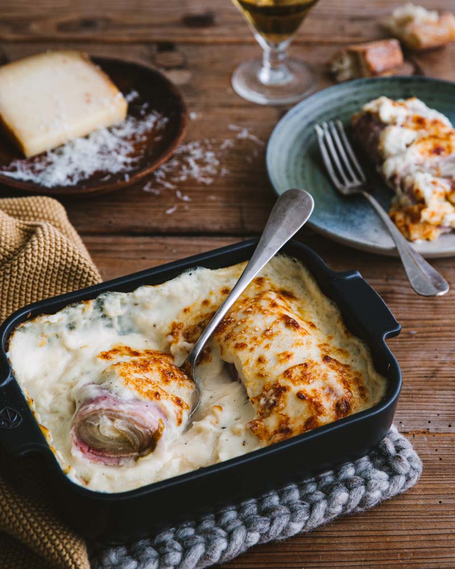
Operator: How far is the fork at (357, 185) to the endive wrapped in ham at (288, 357)? (Unit: cm)
Robot: about 25.5 cm
Operator: Depth estimate for the endive wrapped in ham at (288, 357), please. (Unit: cm)
Robot: about 58.5 cm
Operator: Verify: point (197, 130) has smaller depth from the camera than point (196, 378).
Robot: no
Operator: what depth is the fork at
(Unit: cm)
Robot: about 80.4 cm
Operator: What's the camera depth reading for point (16, 182)? (Unit: cm)
Robot: about 79.2 cm
Operator: At what distance from the camera does point (358, 158) appear? (Unit: cm)
Robot: about 84.7 cm
Operator: Let me check the distance from point (196, 378) to point (16, 182). (Unit: cm)
Robot: about 26.3 cm
Operator: Distance from point (197, 130) to point (358, 158)? (Unit: cm)
Robot: about 14.2 cm
